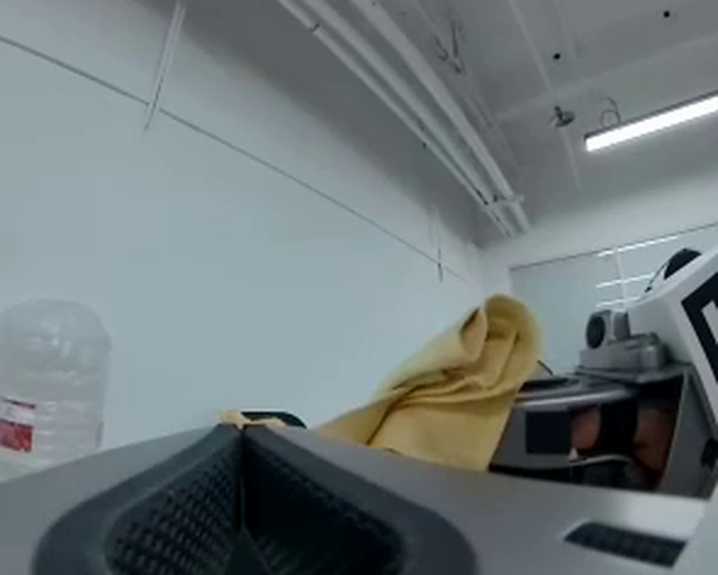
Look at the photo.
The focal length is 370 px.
### I need to know which of the spot at <49, 164> and the spot at <536, 74> is farther from the camera.
the spot at <536, 74>

### Can you measure the spot at <290, 191> to the spot at <312, 135>?
1.4 feet

### farther from camera: the spot at <118, 495> than the bottle?
nope

